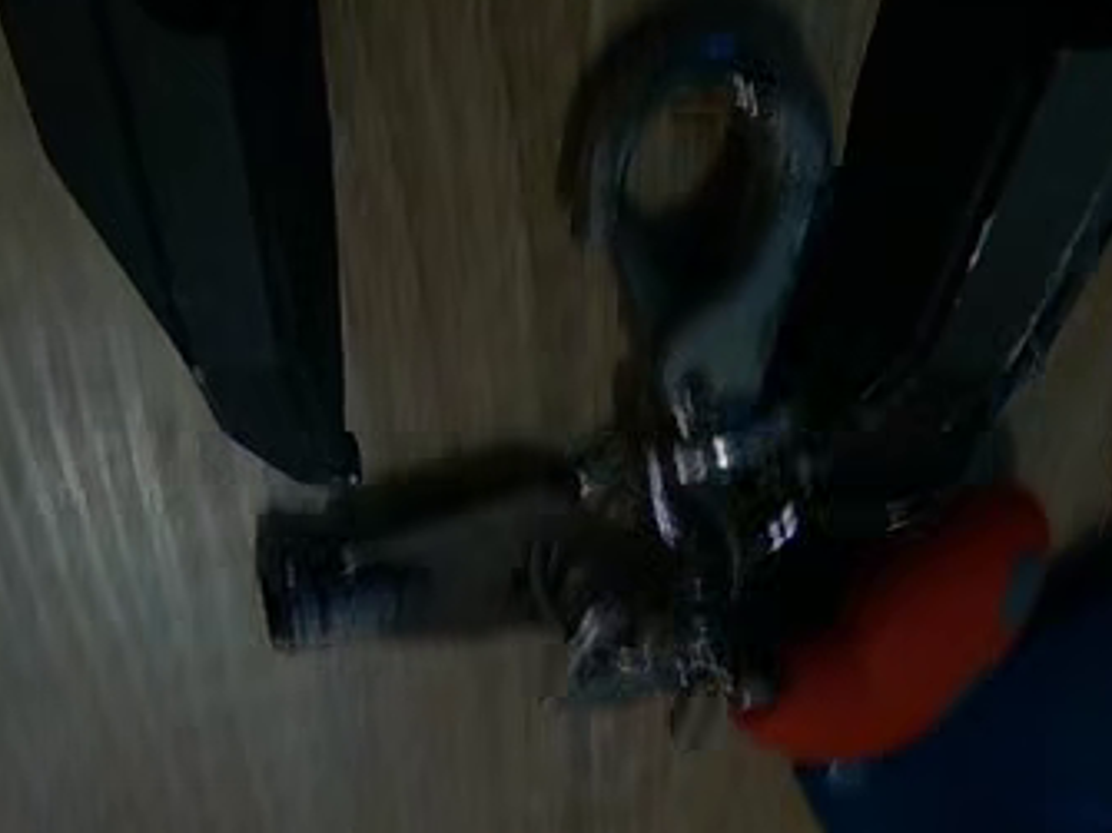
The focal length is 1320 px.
In standard image pixel coordinates, would the check x(the carabiner) < x(the red fob) pass?
Yes
If this image loads line by line from the top down, which of the red fob or the carabiner appears on screen first?
The carabiner
Suppose the red fob gets towed away from the carabiner. Which side of the red fob is at the front, left or right?
Right
